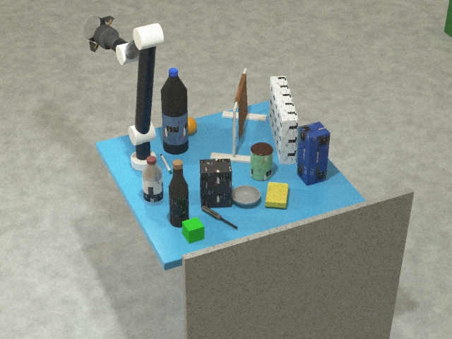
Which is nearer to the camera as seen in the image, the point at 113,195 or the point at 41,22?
the point at 113,195

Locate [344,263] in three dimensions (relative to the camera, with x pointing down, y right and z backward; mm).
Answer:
(280, 354, -2698)

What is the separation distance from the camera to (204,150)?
312.8 centimetres

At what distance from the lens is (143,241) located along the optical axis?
3.68 m

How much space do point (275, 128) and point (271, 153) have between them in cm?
19.8

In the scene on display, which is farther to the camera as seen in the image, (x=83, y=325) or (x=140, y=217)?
(x=83, y=325)

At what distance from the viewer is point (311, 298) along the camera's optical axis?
2728 millimetres

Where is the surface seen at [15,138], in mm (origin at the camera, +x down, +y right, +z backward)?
(-148, -994, -4256)

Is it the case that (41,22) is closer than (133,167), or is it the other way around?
(133,167)

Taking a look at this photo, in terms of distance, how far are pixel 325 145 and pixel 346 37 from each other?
2282mm

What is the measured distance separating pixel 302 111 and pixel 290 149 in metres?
1.45

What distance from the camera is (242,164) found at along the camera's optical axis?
3064 millimetres

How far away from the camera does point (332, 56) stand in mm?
4877

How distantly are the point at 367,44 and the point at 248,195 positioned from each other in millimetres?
2322

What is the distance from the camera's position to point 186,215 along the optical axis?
278.4 centimetres

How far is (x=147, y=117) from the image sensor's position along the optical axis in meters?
2.90

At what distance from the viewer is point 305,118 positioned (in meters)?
4.40
